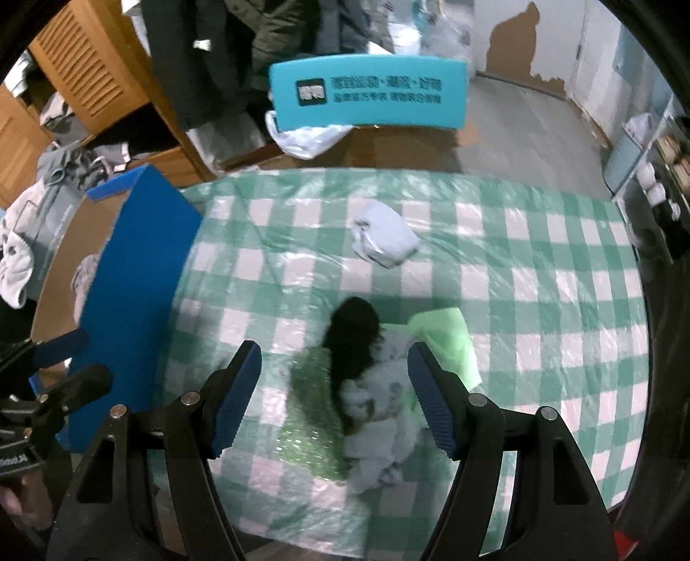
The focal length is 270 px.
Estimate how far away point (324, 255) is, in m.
0.271
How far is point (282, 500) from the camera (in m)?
0.172
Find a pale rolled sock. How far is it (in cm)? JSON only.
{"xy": [384, 240], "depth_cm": 22.0}
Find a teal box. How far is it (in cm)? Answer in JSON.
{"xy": [367, 93], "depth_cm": 36.5}
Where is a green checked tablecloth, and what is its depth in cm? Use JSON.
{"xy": [539, 268], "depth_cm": 22.2}
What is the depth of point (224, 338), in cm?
24.7
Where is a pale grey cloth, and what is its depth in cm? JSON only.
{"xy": [380, 414], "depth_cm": 16.5}
